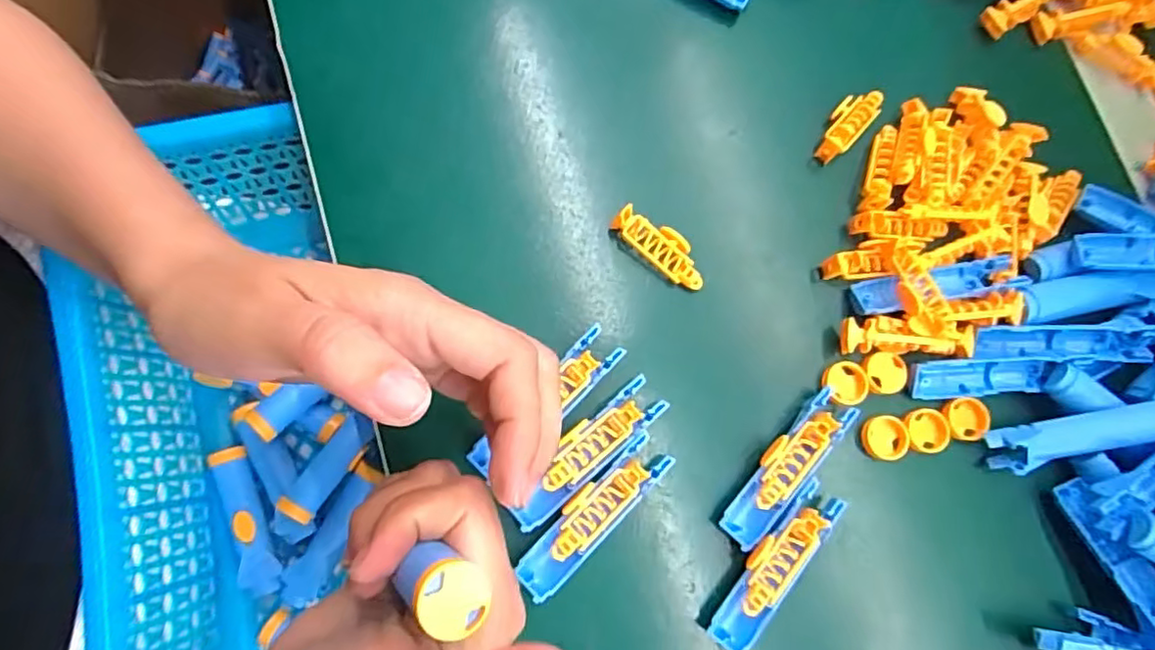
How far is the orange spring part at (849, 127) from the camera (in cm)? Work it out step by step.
Edge pixels: (879, 90), (818, 163)
True size ≈ 4.6 cm
Size in pixels = √((879 − 818)² + (163 − 90)²) = 95 px
Focal length ≈ 630 px
Depth = focal length × true size ÷ size in pixels = 630 × 4.6 ÷ 95 = 30.5 cm
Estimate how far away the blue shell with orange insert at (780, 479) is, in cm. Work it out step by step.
Edge pixels: (852, 407), (741, 550)
True size ≈ 7.6 cm
Size in pixels = √((852 − 741)² + (550 − 407)²) = 181 px
Depth = focal length × true size ÷ size in pixels = 630 × 7.6 ÷ 181 = 26.5 cm
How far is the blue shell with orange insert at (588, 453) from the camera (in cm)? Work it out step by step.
Edge pixels: (520, 530), (663, 400)
True size ≈ 7.9 cm
Size in pixels = √((663 − 520)² + (530 − 400)²) = 193 px
Depth = focal length × true size ÷ size in pixels = 630 × 7.9 ÷ 193 = 25.8 cm
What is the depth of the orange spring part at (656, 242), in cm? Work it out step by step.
Edge pixels: (618, 212), (703, 285)
True size ≈ 5.0 cm
Size in pixels = √((703 − 618)² + (285 − 212)²) = 112 px
Depth = focal length × true size ÷ size in pixels = 630 × 5.0 ÷ 112 = 28.1 cm
